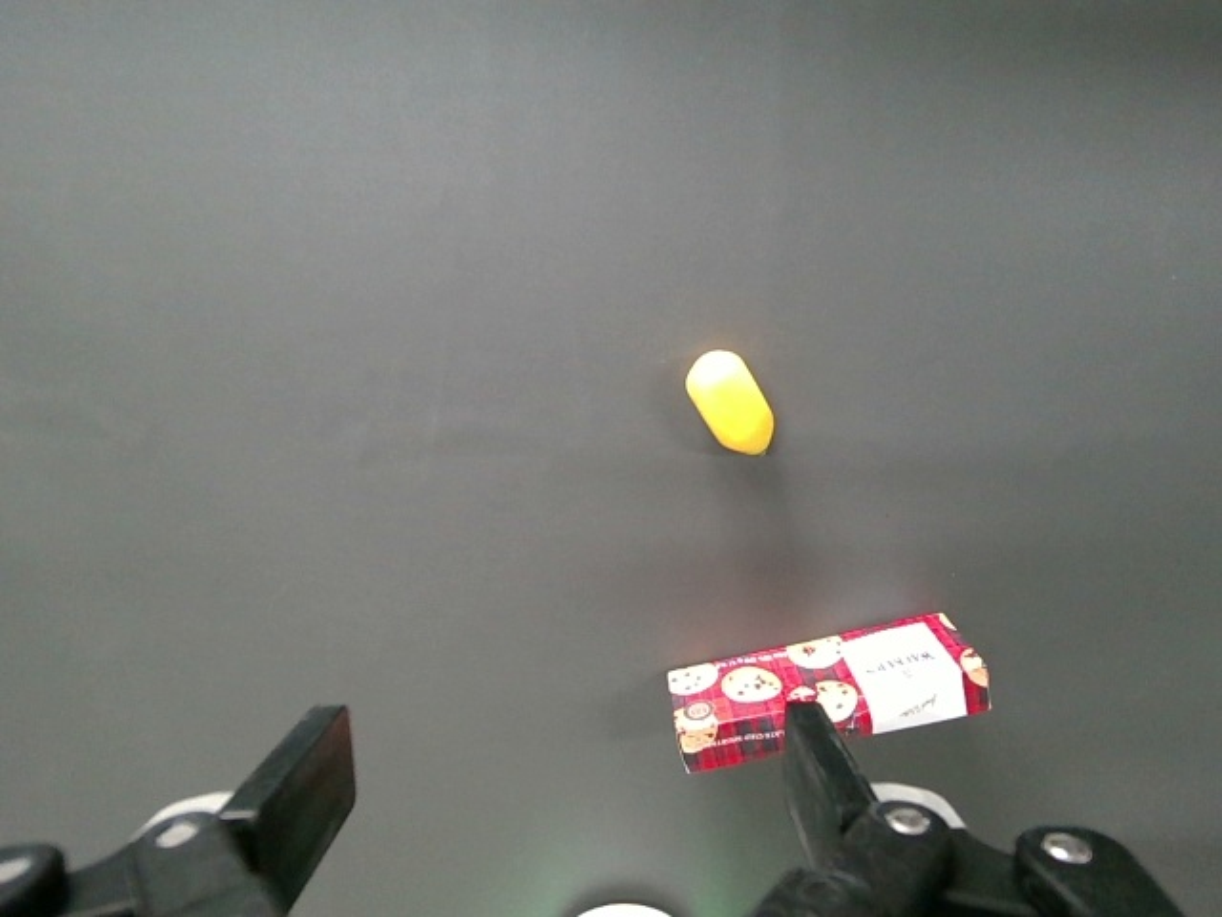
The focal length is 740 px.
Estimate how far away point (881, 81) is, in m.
0.528
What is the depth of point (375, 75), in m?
0.527
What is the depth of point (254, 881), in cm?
8.5
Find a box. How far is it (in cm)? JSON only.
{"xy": [905, 673], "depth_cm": 55.3}
